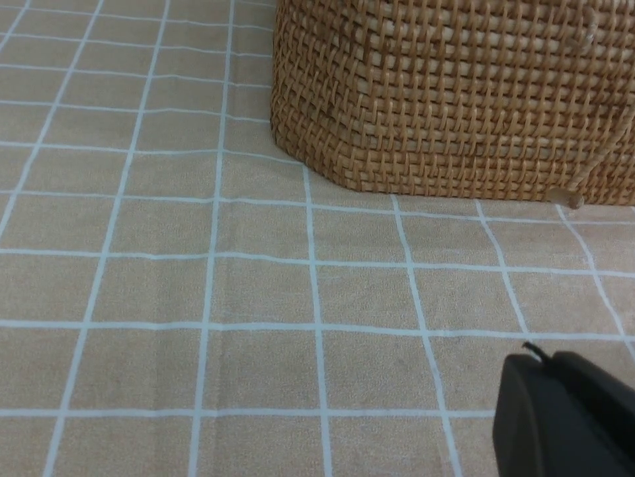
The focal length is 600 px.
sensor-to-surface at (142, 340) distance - 241 millimetres
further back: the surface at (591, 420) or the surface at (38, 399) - the surface at (38, 399)
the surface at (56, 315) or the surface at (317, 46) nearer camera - the surface at (56, 315)
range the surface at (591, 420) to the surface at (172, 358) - 177 millimetres
